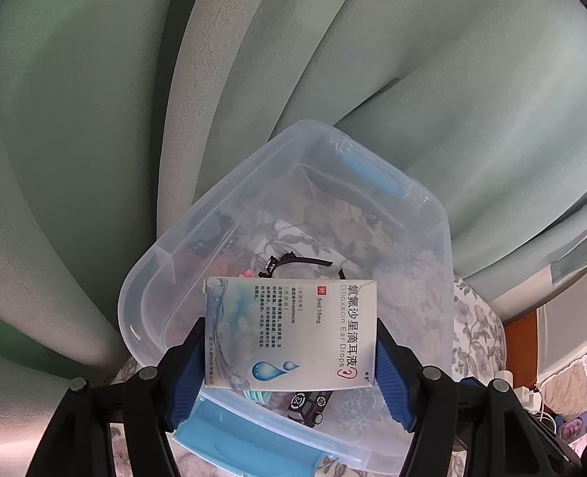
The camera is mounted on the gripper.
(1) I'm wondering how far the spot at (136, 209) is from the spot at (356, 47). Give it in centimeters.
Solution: 33.7
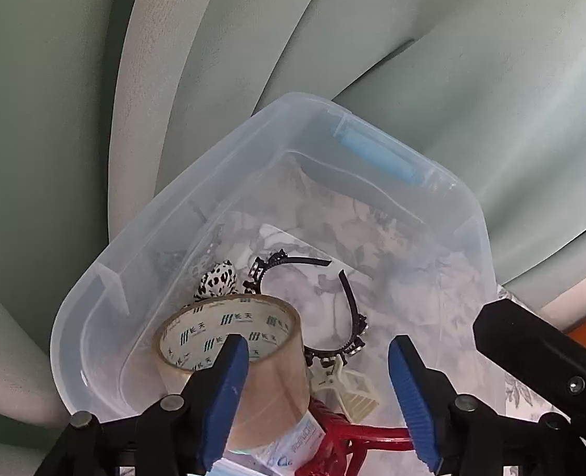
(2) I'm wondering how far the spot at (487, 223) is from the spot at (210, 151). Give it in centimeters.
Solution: 40.9
